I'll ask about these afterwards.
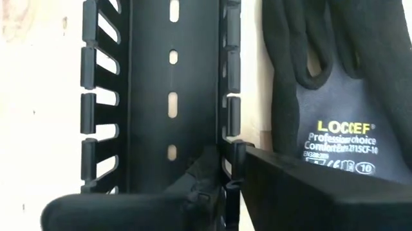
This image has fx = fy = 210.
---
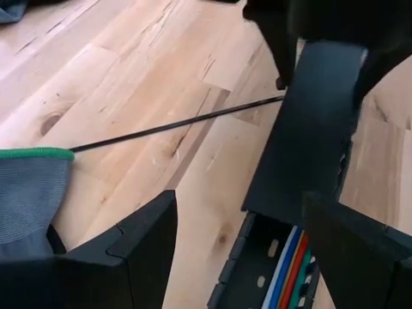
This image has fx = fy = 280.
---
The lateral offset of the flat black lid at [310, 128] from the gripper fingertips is 54 millimeters to the right.
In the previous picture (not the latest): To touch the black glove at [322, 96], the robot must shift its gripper 46 millimeters to the right, 29 millimeters up and 2 millimeters forward.
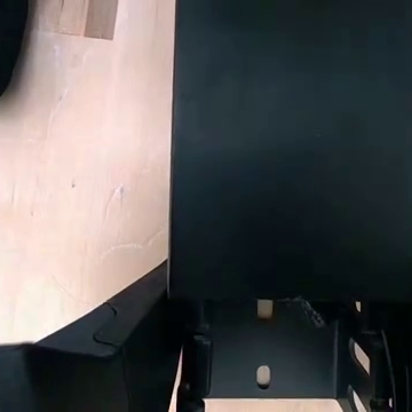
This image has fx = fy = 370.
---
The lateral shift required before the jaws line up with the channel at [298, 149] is 1 millimeter to the right.
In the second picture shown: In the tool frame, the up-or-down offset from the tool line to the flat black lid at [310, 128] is 8 millimeters up.
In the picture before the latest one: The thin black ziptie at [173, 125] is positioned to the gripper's left.
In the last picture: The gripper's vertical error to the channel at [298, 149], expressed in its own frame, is 41 millimeters up.
